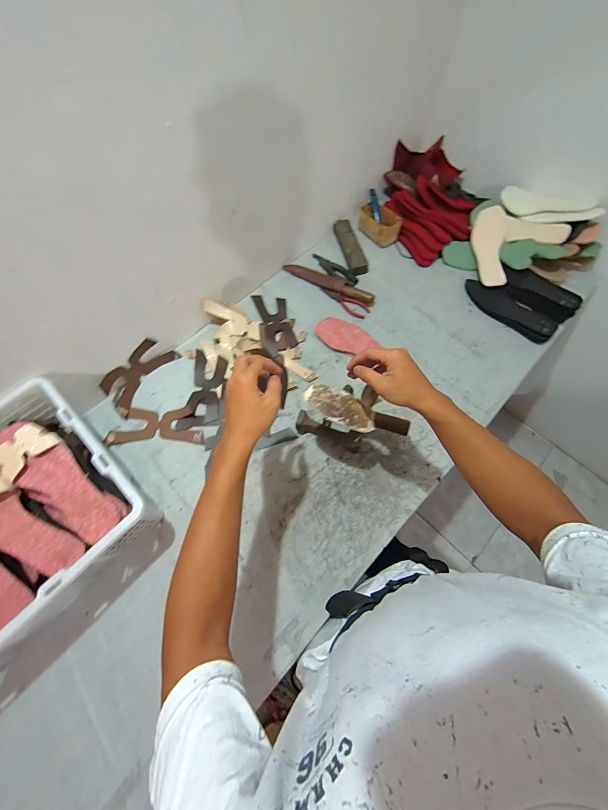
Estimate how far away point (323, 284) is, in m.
0.834
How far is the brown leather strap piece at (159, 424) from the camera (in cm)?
69.6
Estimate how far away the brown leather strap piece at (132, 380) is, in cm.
71.5
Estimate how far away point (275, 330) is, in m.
0.797
